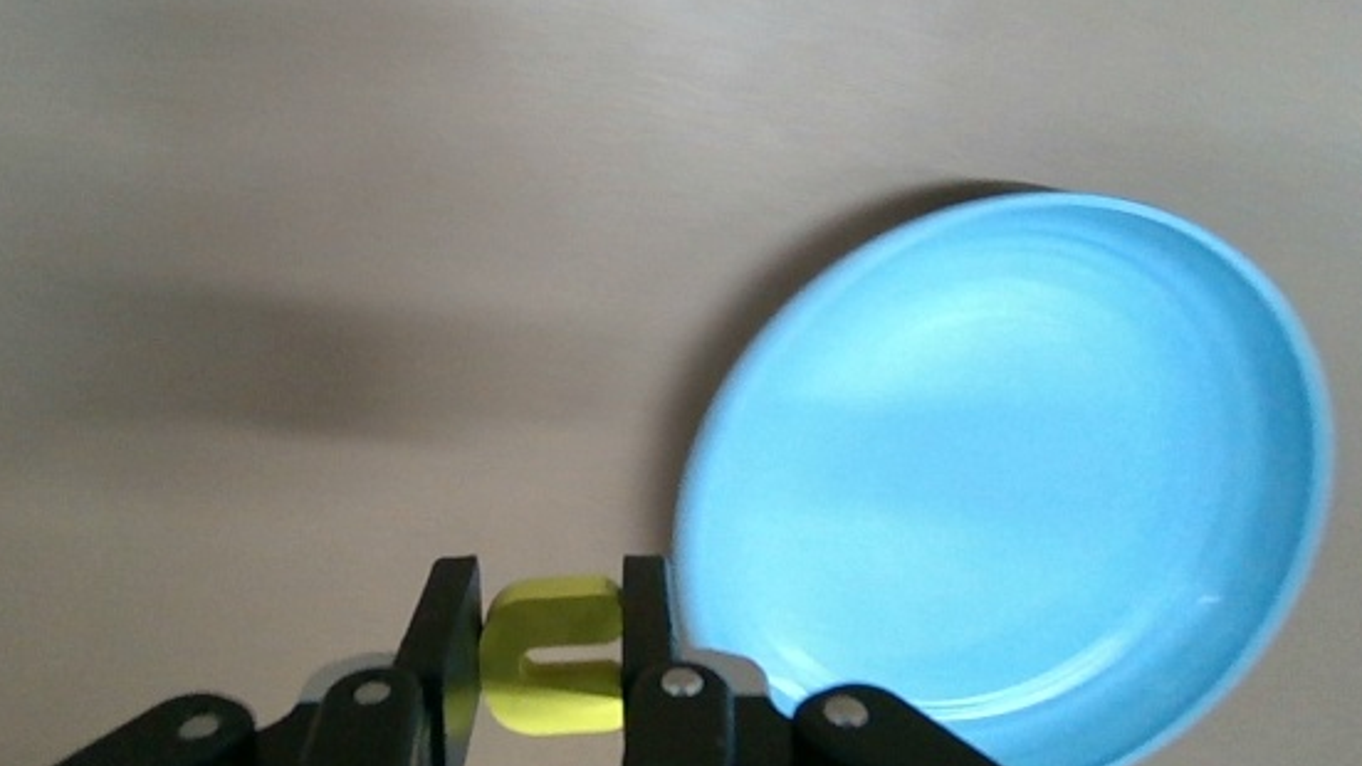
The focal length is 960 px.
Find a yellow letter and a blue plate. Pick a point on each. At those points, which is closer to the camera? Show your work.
Yellow letter: pixel (549, 658), depth: about 15.9 cm
Blue plate: pixel (1007, 488), depth: about 29.4 cm
Depths: 15.9 < 29.4
Closer to the camera: yellow letter
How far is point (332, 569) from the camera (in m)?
0.278
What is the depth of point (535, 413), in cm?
27.4
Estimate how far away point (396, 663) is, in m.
0.125
